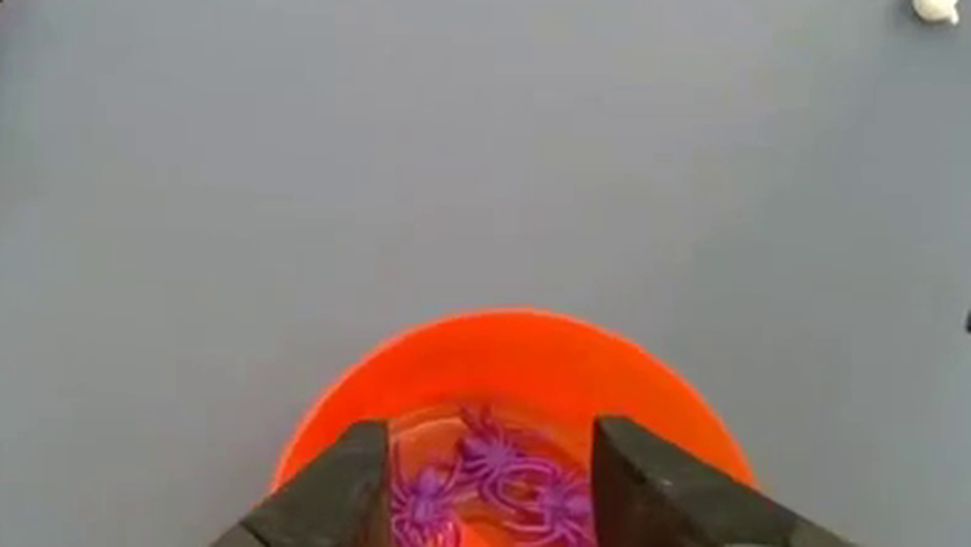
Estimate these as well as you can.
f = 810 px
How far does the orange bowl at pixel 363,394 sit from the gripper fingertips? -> About 8.2 centimeters straight-line.
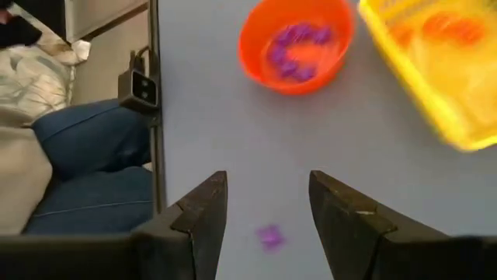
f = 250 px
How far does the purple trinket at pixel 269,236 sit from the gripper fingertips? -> About 17.2 centimeters straight-line.
